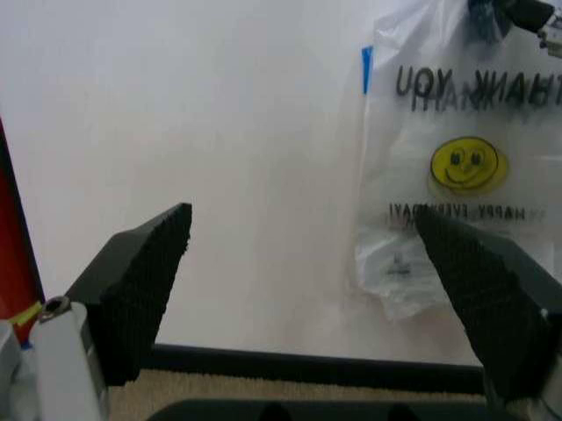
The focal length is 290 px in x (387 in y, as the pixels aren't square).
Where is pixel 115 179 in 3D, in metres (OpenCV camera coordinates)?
(-0.303, -0.046, 0.520)

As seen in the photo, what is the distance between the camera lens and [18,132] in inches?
20.08

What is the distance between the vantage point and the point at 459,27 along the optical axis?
0.386 m

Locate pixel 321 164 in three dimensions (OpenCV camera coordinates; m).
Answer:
(0.072, -0.061, 0.487)

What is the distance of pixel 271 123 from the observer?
1.560ft

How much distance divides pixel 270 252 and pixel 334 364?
22.9cm

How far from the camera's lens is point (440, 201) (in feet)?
1.434

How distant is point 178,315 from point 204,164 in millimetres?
250

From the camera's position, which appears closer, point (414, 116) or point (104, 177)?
point (414, 116)

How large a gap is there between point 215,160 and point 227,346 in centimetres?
29.9

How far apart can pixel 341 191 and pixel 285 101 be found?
0.149 meters

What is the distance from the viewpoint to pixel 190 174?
0.507 meters

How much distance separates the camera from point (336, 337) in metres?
0.576

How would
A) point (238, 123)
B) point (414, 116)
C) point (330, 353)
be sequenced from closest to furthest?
point (414, 116), point (238, 123), point (330, 353)

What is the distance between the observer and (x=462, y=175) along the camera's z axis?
1.412ft

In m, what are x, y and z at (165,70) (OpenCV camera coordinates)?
(-0.188, -0.175, 0.466)

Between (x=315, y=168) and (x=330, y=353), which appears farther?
(x=330, y=353)

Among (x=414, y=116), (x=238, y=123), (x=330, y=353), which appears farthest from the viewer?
(x=330, y=353)

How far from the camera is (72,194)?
0.534m

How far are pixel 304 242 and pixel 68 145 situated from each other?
44.9cm

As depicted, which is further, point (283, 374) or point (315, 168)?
point (283, 374)

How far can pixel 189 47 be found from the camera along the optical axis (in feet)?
1.491

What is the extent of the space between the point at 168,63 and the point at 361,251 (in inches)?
15.08
